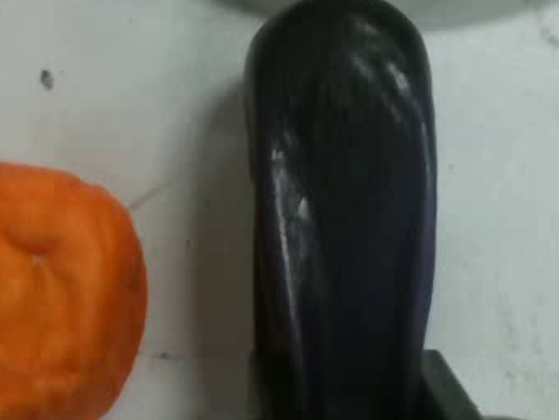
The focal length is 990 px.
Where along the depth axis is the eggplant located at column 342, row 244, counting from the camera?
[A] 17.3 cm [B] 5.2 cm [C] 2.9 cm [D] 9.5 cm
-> A
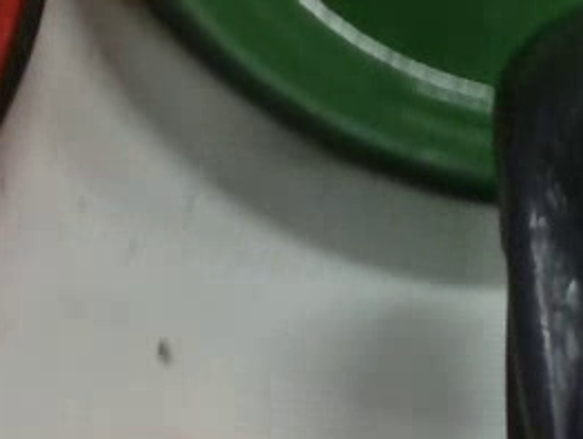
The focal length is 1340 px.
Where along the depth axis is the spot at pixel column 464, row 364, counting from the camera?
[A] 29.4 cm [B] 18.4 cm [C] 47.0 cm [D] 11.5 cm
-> A
